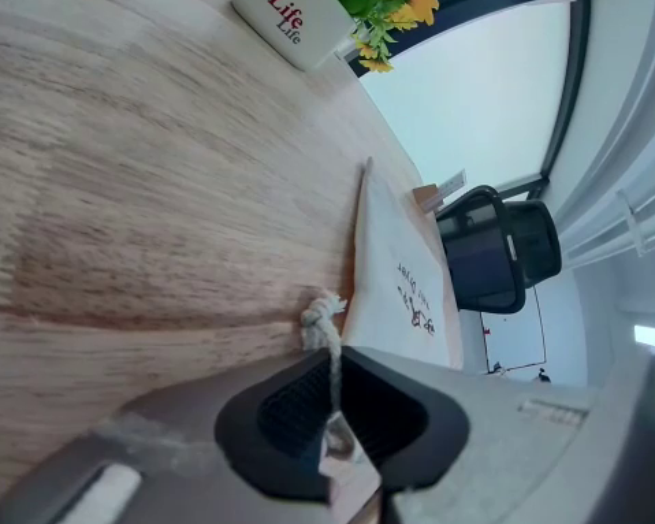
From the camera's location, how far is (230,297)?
8.1cm

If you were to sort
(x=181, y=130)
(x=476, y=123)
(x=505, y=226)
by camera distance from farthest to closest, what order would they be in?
(x=476, y=123), (x=505, y=226), (x=181, y=130)

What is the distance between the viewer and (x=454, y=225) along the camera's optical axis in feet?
2.522

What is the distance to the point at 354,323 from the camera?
139mm

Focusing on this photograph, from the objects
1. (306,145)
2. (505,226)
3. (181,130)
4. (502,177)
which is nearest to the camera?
(181,130)

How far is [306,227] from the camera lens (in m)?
0.129

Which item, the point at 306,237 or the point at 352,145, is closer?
the point at 306,237

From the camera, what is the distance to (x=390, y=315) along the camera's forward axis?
16.7 cm

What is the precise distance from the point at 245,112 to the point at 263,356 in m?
0.136

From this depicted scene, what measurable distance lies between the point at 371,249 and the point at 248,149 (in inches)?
4.74

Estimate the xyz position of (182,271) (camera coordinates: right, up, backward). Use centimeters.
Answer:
(-5.3, -0.4, -6.7)

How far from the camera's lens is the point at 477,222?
68.8 cm

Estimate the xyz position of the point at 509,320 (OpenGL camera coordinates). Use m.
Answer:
(2.603, -0.907, -2.372)

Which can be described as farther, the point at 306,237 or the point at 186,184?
the point at 306,237

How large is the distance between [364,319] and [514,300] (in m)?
0.840

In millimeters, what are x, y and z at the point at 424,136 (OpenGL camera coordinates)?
(537, 684, -947)

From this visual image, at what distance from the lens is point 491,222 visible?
645 mm

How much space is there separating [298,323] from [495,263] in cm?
84.3

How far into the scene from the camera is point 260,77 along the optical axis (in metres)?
0.119

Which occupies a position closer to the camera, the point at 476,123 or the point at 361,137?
the point at 361,137

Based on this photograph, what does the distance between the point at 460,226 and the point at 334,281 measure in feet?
2.713

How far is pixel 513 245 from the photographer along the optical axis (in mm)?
580

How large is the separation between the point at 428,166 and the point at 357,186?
131.5 centimetres
